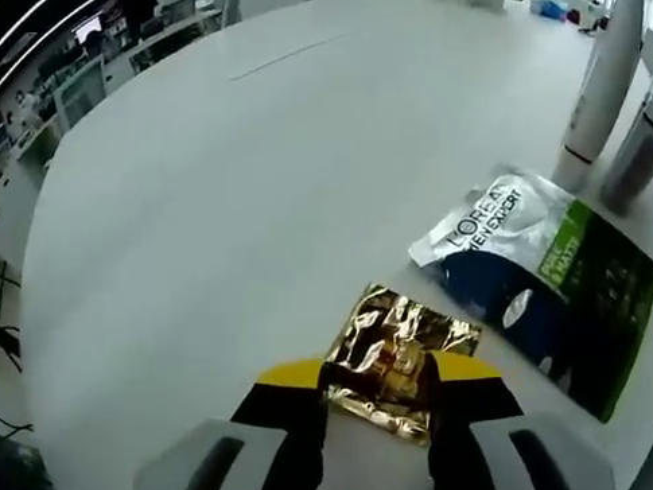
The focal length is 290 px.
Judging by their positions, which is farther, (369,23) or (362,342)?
(369,23)

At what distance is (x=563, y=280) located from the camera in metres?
0.12

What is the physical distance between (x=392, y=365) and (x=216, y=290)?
110mm

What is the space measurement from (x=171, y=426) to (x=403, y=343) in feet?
0.46

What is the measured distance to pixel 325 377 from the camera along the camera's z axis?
9.0cm

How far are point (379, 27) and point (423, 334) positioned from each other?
0.54 meters

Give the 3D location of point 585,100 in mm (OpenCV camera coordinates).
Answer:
(156, -88, 103)

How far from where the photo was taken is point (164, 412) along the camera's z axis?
12.7cm

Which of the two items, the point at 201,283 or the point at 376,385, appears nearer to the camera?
the point at 376,385

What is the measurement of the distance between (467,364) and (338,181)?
0.14m

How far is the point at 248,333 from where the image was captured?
147 millimetres

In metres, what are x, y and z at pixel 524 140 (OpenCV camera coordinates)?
(0.166, -0.088, 0.188)

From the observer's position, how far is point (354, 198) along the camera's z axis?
0.18 metres

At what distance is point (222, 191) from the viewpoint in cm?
21.3

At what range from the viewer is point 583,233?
126mm

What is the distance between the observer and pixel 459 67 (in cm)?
27.5

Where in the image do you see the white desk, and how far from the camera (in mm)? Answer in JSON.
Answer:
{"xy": [226, 186], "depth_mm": 215}

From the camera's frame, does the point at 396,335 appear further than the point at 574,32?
No
